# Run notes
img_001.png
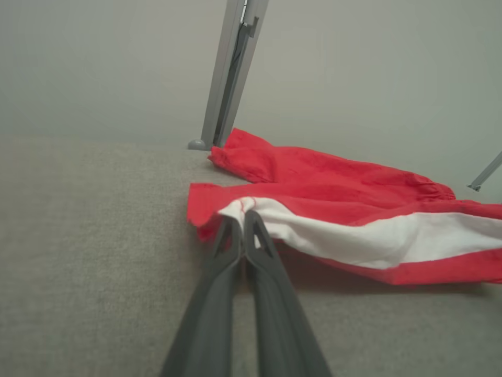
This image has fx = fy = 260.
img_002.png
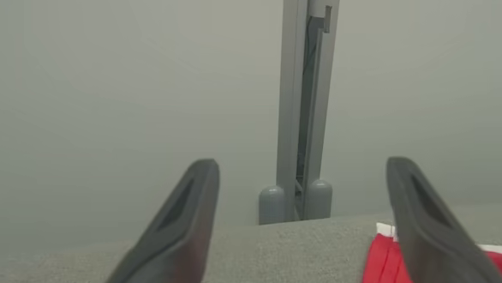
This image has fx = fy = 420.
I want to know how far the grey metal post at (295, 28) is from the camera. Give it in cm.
55.4cm
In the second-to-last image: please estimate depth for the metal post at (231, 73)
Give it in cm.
55.3cm
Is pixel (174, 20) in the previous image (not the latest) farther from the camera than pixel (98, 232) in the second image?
No
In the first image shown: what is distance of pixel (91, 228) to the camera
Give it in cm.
17.1cm
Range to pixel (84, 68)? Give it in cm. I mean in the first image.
46.3cm
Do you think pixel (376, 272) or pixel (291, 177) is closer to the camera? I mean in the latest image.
Pixel (376, 272)
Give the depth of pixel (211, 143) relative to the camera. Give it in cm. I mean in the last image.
60.7cm
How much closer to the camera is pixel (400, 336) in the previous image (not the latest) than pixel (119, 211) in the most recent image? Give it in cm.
46.3cm
